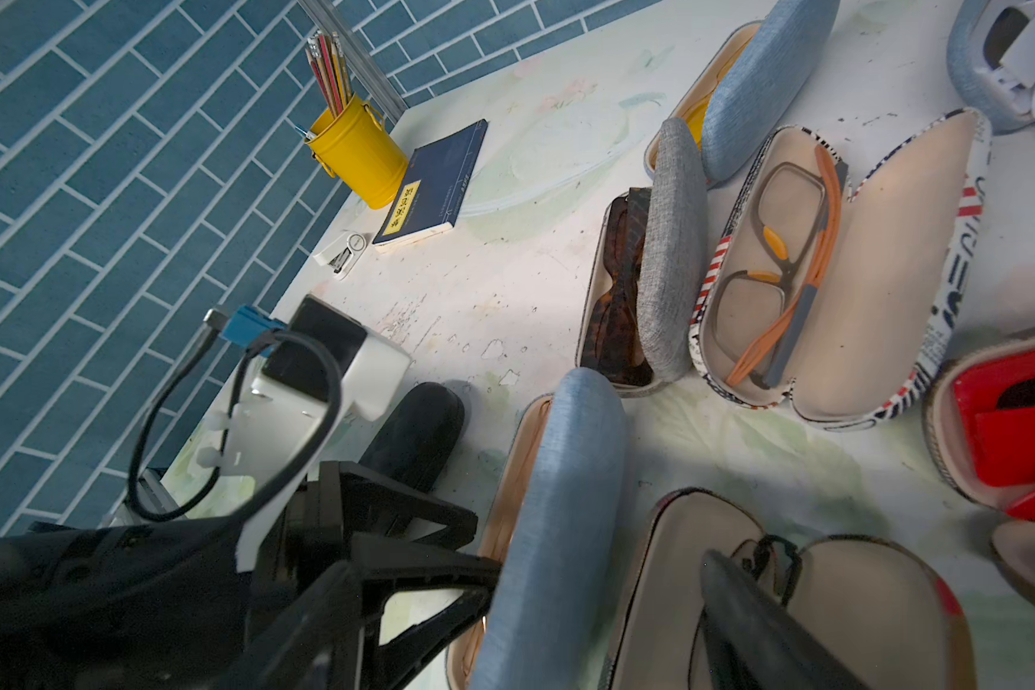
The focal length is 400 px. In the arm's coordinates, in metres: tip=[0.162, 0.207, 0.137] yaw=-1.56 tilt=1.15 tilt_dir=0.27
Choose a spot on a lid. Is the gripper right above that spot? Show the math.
Lid: pixel (767, 75)
Spot straight below the gripper: (635, 605)
Gap right in the image ≈ 0.125 m
Gap up in the image ≈ 0.258 m
Image right, in the arm's axes = (cos(yaw), sin(yaw)) = (cos(-1.56), sin(-1.56)) = (0.011, -1.000)
Image up, in the arm's axes = (-sin(yaw), cos(yaw)) = (1.000, 0.011)
Move = gap right · image right + gap up · image up = 0.125 · (0.011, -1.000) + 0.258 · (1.000, 0.011) = (0.259, -0.122) m
Target = tip + move = (0.162, 0.207) + (0.259, -0.122) = (0.421, 0.085) m
Distance to move = √(0.259² + (-0.122)²) = 0.286 m
Lined up (within 0.02 m)? 0.286 ≥ 0.02, so no
